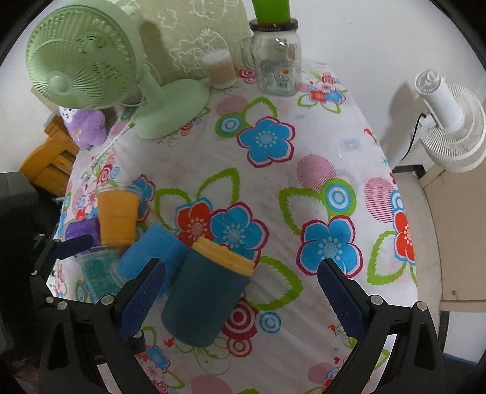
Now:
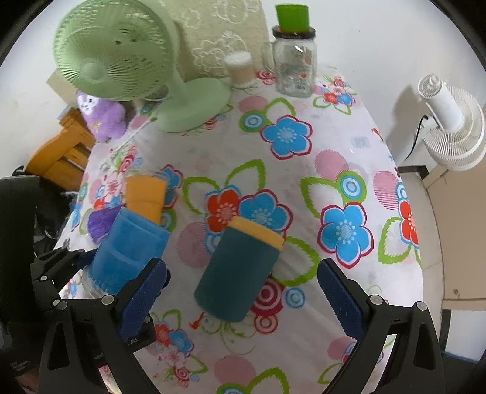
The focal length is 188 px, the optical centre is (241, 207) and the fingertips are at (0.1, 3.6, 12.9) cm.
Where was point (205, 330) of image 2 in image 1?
[179, 349]
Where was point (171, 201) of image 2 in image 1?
[143, 214]
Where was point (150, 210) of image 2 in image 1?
[123, 225]
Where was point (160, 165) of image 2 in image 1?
[135, 176]
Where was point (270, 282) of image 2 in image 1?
[243, 305]
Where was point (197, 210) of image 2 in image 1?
[168, 225]
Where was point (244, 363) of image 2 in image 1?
[220, 383]
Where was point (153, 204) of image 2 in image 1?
[125, 219]
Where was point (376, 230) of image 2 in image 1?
[366, 247]
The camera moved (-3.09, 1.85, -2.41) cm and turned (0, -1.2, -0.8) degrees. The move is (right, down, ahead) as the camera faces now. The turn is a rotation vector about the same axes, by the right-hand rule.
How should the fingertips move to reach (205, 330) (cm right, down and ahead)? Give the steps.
Same point in image 1: (179, 349)
Lens distortion: too large to triangulate
Estimated depth ≈ 20.7 cm
Right of the camera ≈ -4.9 cm
Down from the camera ≈ 16.5 cm
From the fingertips = (right, down, depth) - fingertips = (-4.9, 16.5, 20.7) - (0.1, 3.6, 12.9) = (-5.0, 12.9, 7.8) cm
If I closed now, would that point be between the fingertips? no
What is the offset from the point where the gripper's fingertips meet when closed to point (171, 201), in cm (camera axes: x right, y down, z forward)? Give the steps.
Same point in image 1: (143, 214)
Lens distortion: too large to triangulate
Estimated depth ≈ 28.4 cm
Right of the camera ≈ -11.2 cm
Down from the camera ≈ -1.0 cm
From the fingertips = (right, down, depth) - fingertips = (-11.2, -1.0, 28.4) - (0.1, 3.6, 12.9) = (-11.3, -4.6, 15.5) cm
If I closed now, would that point be between the fingertips? no
